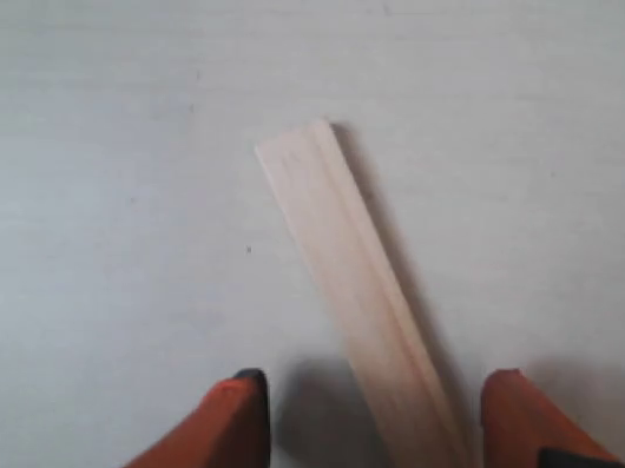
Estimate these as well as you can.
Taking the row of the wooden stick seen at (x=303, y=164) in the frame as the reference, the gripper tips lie below it.
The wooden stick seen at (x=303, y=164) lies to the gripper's left.
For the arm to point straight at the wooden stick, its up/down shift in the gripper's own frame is 4.5 centimeters up.
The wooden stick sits 13.1 centimeters from the camera.
